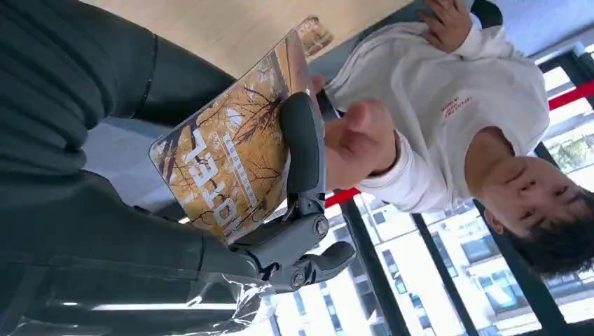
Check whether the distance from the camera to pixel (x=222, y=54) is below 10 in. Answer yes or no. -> No
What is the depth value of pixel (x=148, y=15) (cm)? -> 40.0 cm from the camera.
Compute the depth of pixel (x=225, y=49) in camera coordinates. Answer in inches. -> Maybe 19.9 in.
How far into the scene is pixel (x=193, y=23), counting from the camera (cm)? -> It's roughly 43.5 cm from the lens.
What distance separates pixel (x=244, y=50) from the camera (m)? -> Pixel (x=244, y=50) sits about 0.521 m away.
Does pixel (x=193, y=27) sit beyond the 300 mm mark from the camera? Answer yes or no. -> Yes
